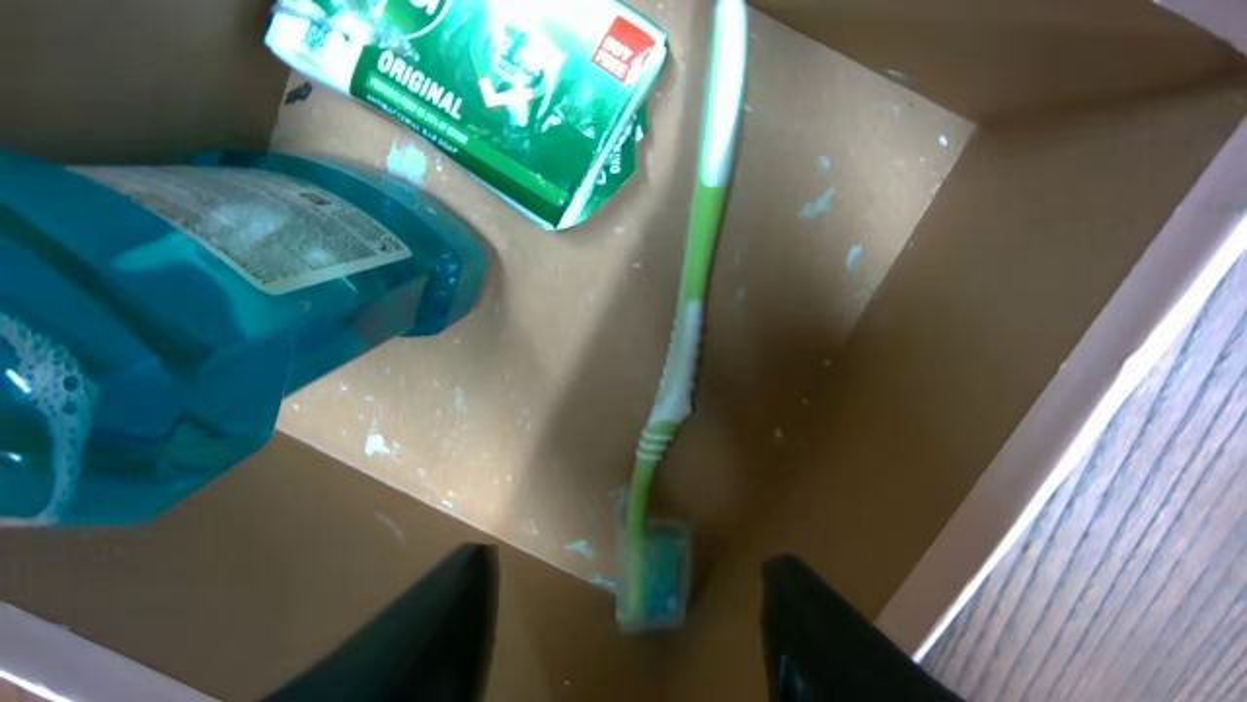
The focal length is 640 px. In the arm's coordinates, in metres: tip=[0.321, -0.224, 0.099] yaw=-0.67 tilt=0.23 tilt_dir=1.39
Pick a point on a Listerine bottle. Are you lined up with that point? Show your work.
Listerine bottle: at (209, 275)
Going straight down, the gripper lands at: (660, 379)
Offset right in the image ≈ -0.063 m
Offset up in the image ≈ 0.043 m
Image right, in the arm's axes = (cos(yaw), sin(yaw)) = (cos(-0.67), sin(-0.67)) = (0.784, -0.621)
Image up, in the arm's axes = (-sin(yaw), cos(yaw)) = (0.621, 0.784)
Move = offset right × image right + offset up × image up = -0.063 × (0.784, -0.621) + 0.043 × (0.621, 0.784) = (-0.023, 0.073) m
New position = tip + move = (0.321, -0.224) + (-0.023, 0.073) = (0.298, -0.151) m
Length of the move = √((-0.023)² + 0.073²) = 0.077 m
Lined up (within 0.02 m)? 0.077 ≥ 0.02, so no
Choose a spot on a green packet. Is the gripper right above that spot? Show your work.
Green packet: at (513, 78)
Going straight down, the gripper lands at: (660, 379)
Offset right in the image ≈ -0.034 m
Offset up in the image ≈ 0.082 m
Image right, in the arm's axes = (cos(yaw), sin(yaw)) = (cos(-0.67), sin(-0.67)) = (0.784, -0.621)
Image up, in the arm's axes = (-sin(yaw), cos(yaw)) = (0.621, 0.784)
Move = offset right × image right + offset up × image up = -0.034 × (0.784, -0.621) + 0.082 × (0.621, 0.784) = (0.024, 0.085) m
New position = tip + move = (0.321, -0.224) + (0.024, 0.085) = (0.345, -0.139) m
Length of the move = √(0.024² + 0.085²) = 0.088 m
Lined up (within 0.02 m)? 0.088 ≥ 0.02, so no
